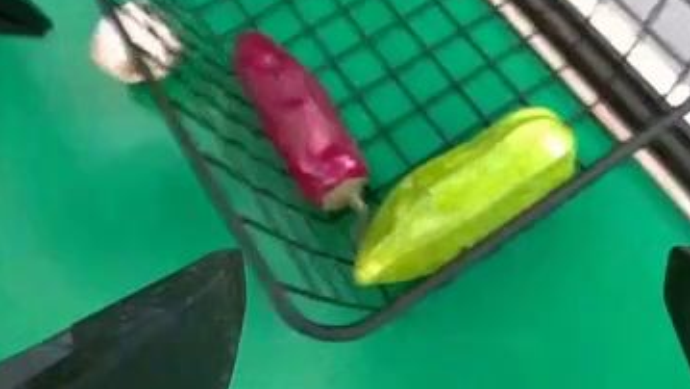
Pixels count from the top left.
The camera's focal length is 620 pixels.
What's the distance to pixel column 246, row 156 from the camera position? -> About 369 mm from the camera.
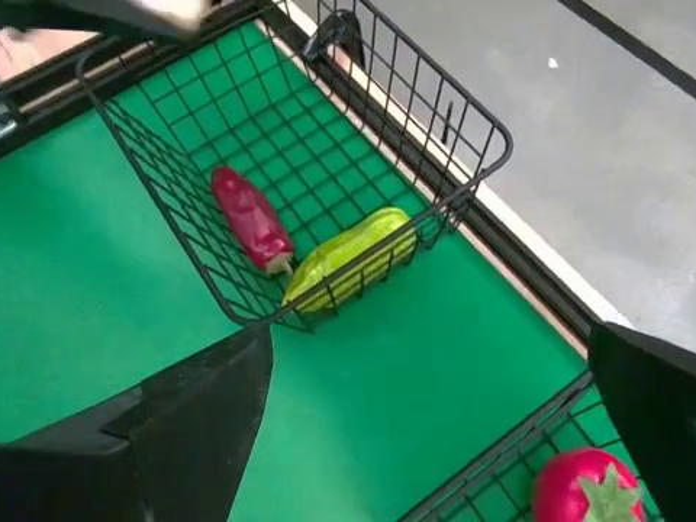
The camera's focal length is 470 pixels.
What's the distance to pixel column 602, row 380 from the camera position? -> About 97 mm from the camera.
